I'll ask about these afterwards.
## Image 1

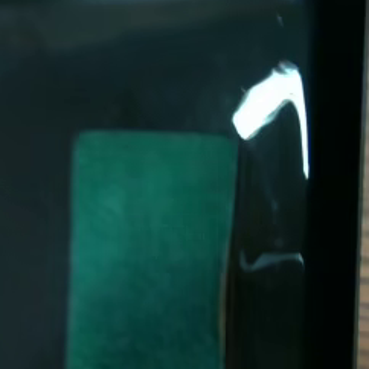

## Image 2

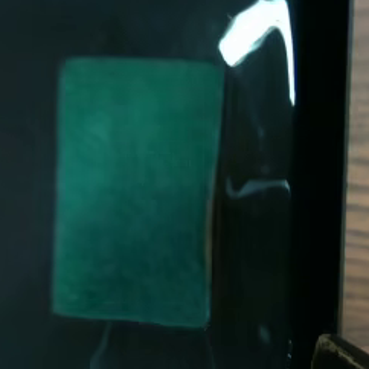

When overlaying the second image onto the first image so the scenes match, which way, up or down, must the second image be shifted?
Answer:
down
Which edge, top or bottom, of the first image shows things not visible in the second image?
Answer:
top
